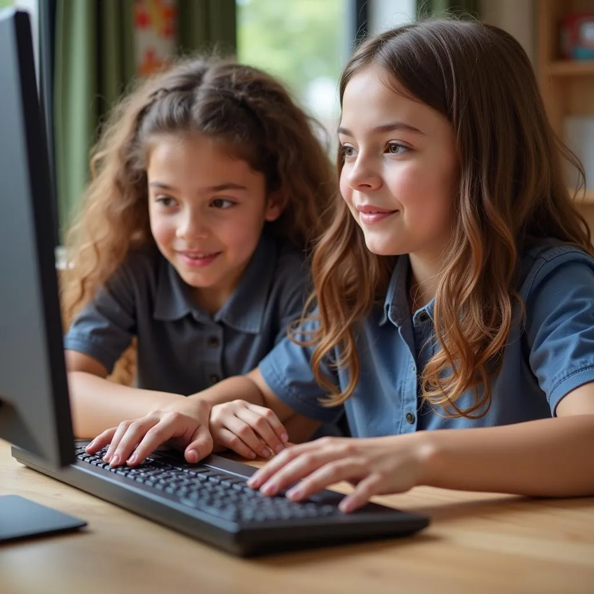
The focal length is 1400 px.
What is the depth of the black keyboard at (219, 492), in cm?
95.5
